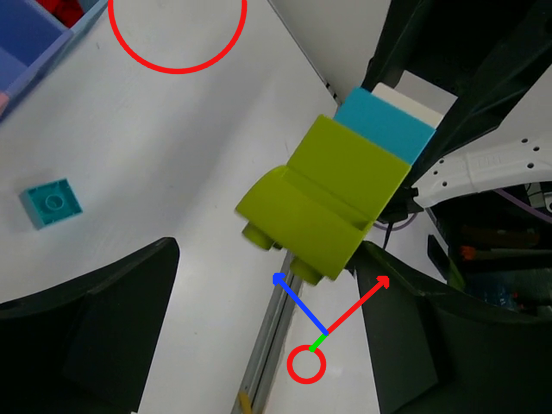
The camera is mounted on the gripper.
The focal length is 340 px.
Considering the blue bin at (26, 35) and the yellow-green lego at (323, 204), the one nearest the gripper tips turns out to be the yellow-green lego.
